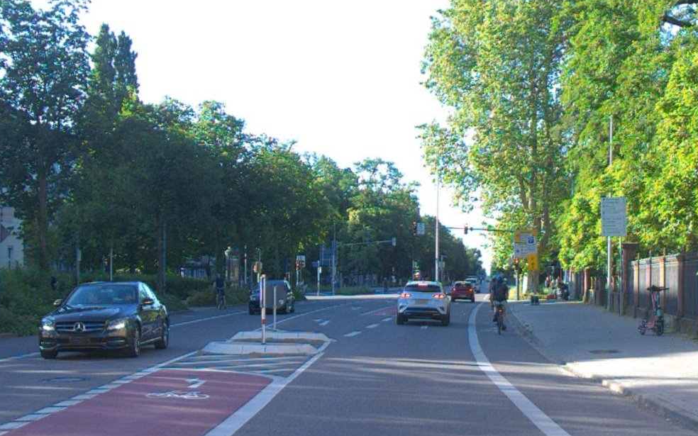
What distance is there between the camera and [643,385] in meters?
16.0

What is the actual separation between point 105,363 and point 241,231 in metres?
47.9

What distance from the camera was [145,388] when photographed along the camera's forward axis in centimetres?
1524

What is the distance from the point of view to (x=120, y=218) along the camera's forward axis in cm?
4658

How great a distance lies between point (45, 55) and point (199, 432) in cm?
2812

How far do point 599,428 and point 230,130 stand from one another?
57.8 meters

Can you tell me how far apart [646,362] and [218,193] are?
120ft

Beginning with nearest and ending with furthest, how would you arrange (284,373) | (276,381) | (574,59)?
(276,381)
(284,373)
(574,59)

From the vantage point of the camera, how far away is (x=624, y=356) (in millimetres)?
22182

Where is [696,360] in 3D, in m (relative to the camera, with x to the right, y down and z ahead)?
(6.17, 2.41, 20.07)

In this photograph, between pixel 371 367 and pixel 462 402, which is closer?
pixel 462 402

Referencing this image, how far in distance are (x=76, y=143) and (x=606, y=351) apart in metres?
18.7

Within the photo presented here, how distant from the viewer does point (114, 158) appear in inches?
1523

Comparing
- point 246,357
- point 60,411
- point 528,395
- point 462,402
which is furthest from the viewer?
point 246,357

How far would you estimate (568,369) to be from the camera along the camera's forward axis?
19869 millimetres

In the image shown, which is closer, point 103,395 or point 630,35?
point 103,395

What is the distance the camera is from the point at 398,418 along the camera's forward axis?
12.4 metres

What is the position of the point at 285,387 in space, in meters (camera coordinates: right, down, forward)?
(-0.87, 2.22, 15.71)

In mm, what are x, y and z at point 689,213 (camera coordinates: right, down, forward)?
(7609, -96, 25440)

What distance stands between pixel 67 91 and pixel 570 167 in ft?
153

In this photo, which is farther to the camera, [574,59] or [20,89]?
[574,59]

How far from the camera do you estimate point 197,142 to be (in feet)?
189

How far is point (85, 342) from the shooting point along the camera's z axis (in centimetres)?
2177
